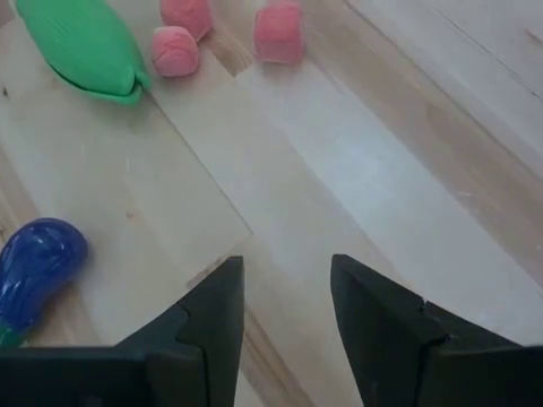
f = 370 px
Q1. In this picture, how far from the camera is the spot at pixel x=253, y=216 (cm)?
A1. 19.0 centimetres

Q2. Between the spot at pixel x=269, y=36 and the spot at pixel x=542, y=337, which is further from where the shot was taken?
A2. the spot at pixel x=269, y=36

Q3. Determine whether the spot at pixel x=10, y=62 or the spot at pixel x=251, y=166 is closer to the camera.
A3. the spot at pixel x=251, y=166

Q4. Estimate depth: the spot at pixel x=518, y=71. [cm]
A4. 18.9 centimetres

Q5. distance from camera to the spot at pixel x=429, y=261 (cm)?
A5. 17.4 centimetres

